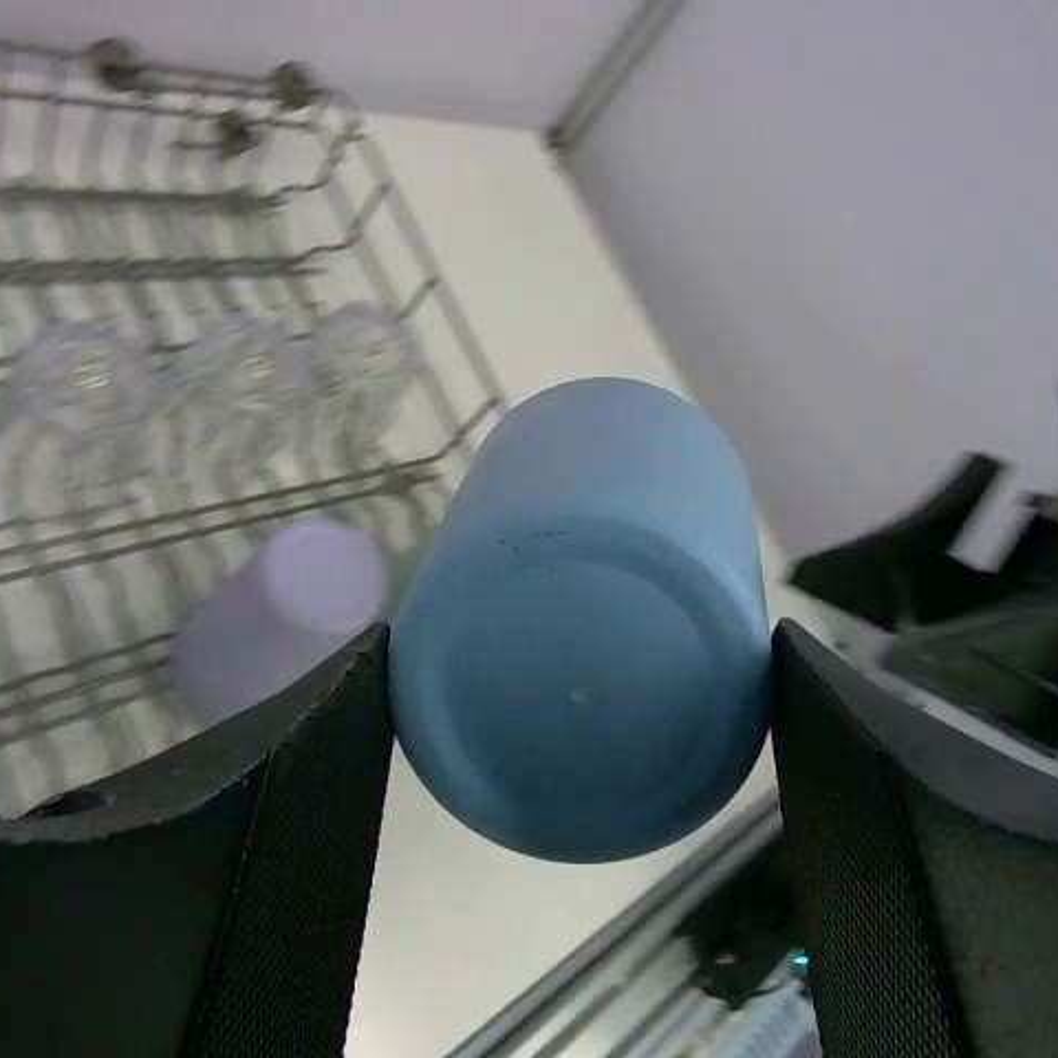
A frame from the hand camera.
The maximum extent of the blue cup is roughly 0.088 m.
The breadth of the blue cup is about 0.056 m.
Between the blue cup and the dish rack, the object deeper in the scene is the dish rack.
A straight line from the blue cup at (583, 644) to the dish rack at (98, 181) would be 0.616 m long.
